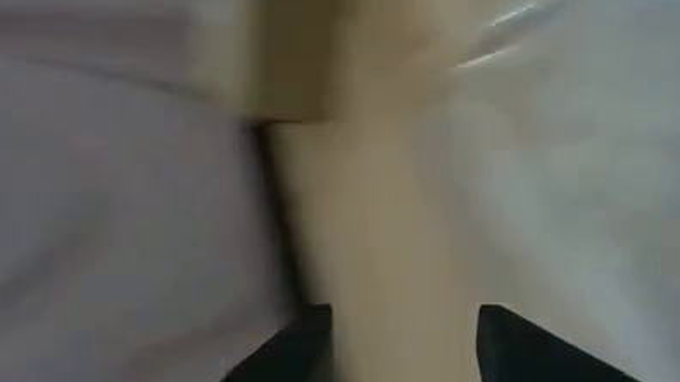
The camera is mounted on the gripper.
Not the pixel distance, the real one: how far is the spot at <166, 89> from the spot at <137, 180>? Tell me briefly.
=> They're about 0.217 m apart.
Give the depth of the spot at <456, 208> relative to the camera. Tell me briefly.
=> 0.223 m from the camera.
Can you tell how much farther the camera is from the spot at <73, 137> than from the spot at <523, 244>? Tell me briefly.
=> 0.841 m, approximately.
